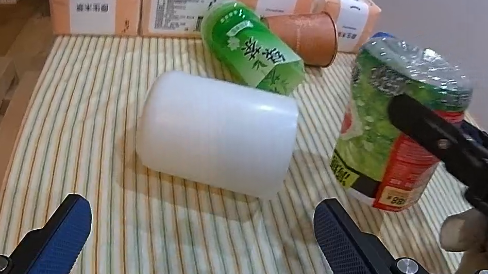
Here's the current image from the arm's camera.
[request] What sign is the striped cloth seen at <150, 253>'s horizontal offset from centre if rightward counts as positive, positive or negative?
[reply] negative
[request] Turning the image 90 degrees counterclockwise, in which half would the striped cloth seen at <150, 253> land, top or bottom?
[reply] bottom
